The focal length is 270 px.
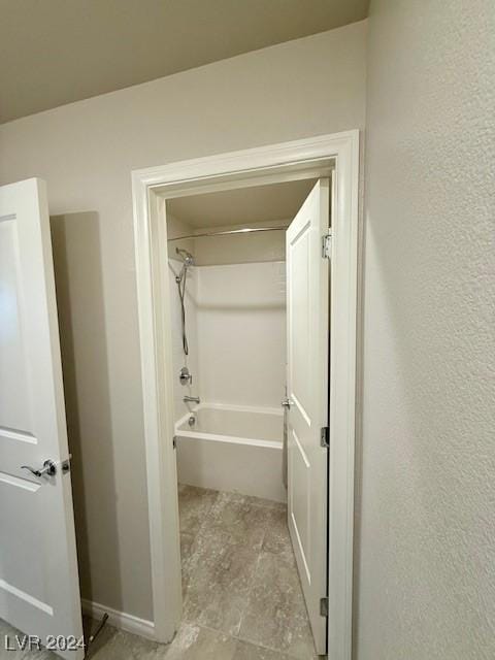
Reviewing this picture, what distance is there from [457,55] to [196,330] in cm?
281

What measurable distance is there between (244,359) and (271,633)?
199 centimetres

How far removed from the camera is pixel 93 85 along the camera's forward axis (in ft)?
3.56

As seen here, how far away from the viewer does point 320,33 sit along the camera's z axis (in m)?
0.89

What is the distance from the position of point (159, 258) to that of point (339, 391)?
91cm

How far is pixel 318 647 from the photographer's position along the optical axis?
115 centimetres

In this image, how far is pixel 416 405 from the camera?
48 cm

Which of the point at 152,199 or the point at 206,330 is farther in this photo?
the point at 206,330

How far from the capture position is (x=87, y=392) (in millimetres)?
1267

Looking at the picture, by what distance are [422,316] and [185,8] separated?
44.2 inches

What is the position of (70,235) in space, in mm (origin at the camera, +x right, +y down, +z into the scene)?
(-800, -427, 1219)

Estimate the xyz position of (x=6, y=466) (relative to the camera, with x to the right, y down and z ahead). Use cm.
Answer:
(-106, 60, 119)

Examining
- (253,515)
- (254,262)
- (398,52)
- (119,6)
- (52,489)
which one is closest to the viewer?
(398,52)

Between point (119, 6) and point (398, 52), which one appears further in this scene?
point (119, 6)

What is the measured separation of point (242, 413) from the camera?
288 cm

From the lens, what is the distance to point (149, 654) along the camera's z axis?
1.20 m

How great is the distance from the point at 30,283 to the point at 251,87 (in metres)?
1.10

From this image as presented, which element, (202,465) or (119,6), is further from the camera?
(202,465)

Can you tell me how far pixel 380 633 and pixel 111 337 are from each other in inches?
51.9

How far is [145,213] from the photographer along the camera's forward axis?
43.3 inches

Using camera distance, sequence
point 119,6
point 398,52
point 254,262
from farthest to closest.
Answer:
point 254,262 → point 119,6 → point 398,52

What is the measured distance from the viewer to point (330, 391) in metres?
1.03

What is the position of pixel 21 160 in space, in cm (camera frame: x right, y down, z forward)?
(-108, -81, 129)
